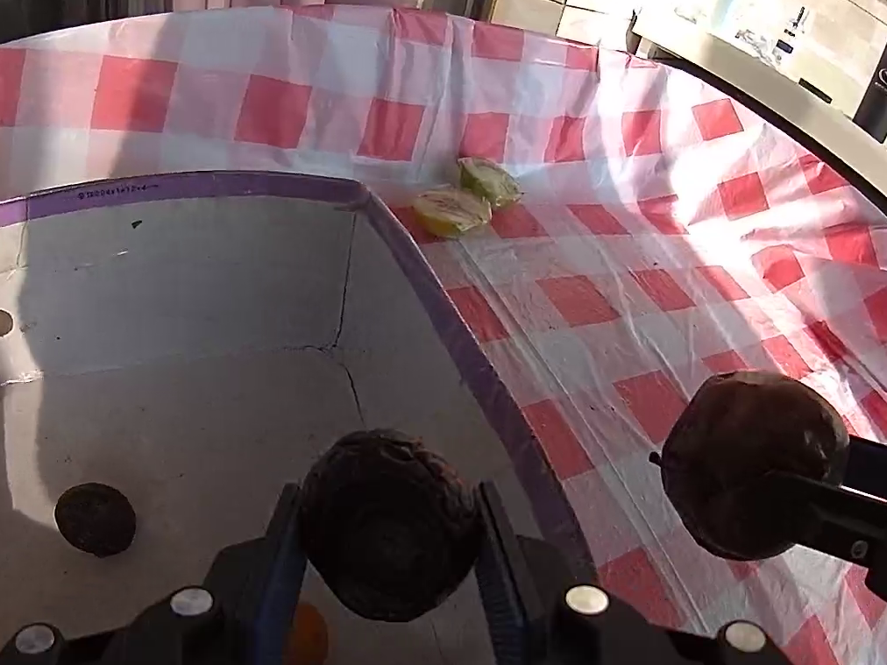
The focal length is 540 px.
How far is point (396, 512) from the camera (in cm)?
10.4
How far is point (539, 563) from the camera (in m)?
0.09
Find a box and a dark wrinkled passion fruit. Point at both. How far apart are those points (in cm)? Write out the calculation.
Box: pixel (185, 397), depth: about 28.8 cm
Dark wrinkled passion fruit: pixel (391, 537), depth: about 10.4 cm
Difference in the image plane: about 11.7 cm
Depth difference = 28.8 - 10.4 = 18.4 cm
Total distance = sqrt(difference in the image plane^2 + depth difference^2) = sqrt(11.7^2 + 18.4^2) = 21.8 cm
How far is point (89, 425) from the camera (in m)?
0.26
